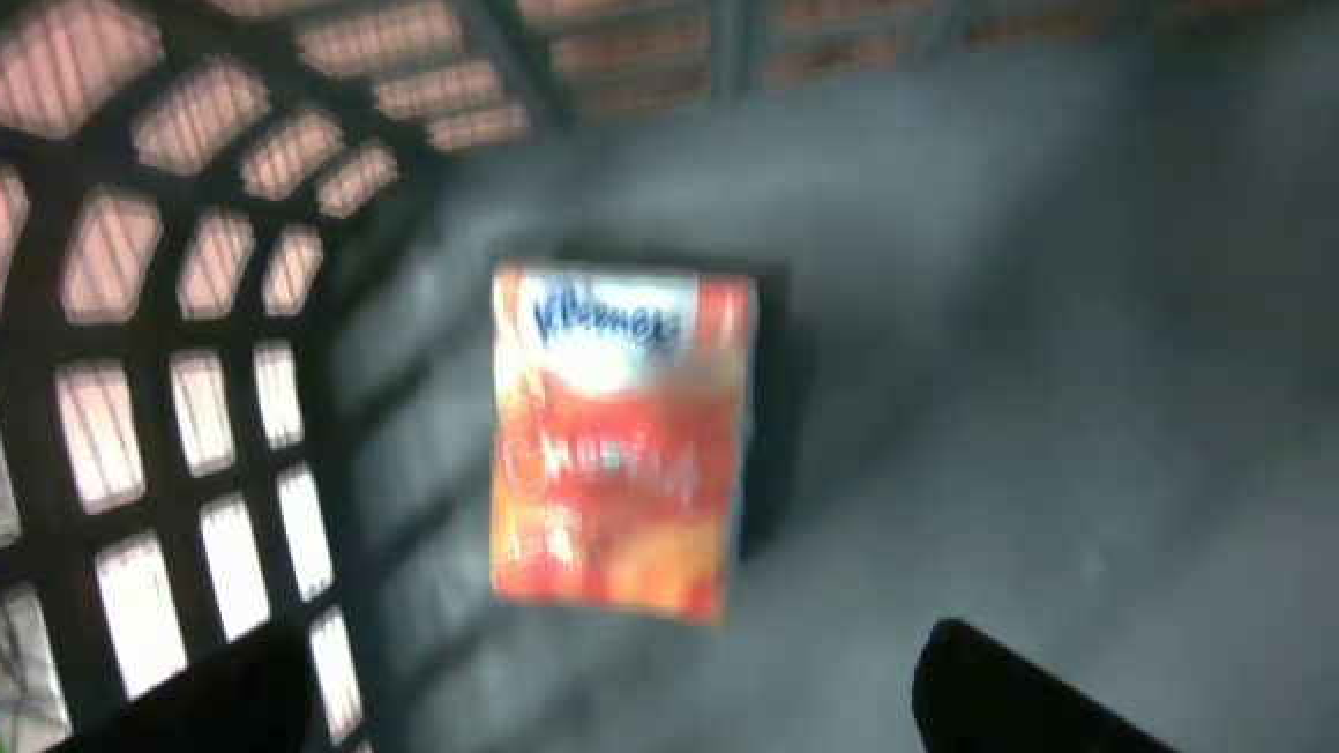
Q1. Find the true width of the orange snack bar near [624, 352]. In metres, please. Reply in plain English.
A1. About 0.051 m, judging by the image.

